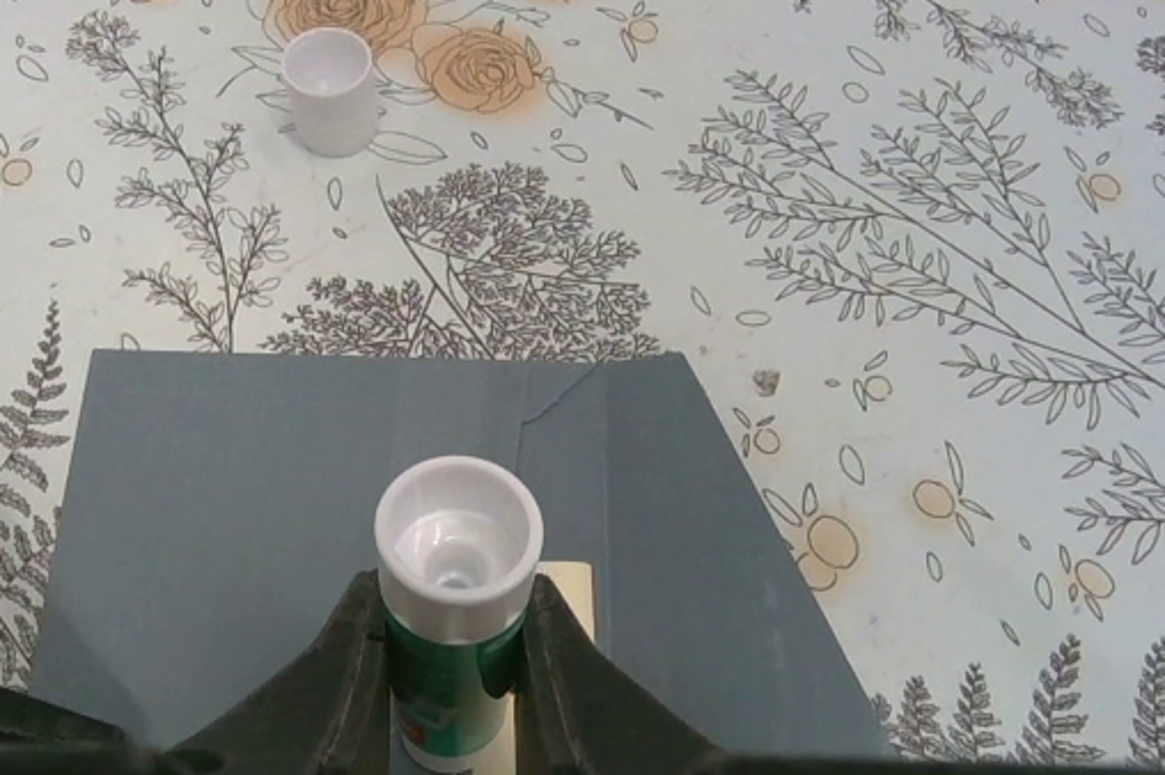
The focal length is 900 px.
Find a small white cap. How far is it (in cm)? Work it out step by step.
Location: (326, 58)
Edges: (290, 97), (374, 86)
Size in pixels = sqrt((374 - 290)^2 + (97 - 86)^2) = 85 px
Real size: about 1.9 cm
Depth = focal length * real size / size in pixels = 900 * 1.9 / 85 = 20.1 cm
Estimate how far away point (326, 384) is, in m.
0.19
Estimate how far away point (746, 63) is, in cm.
22.6
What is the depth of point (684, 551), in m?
0.17
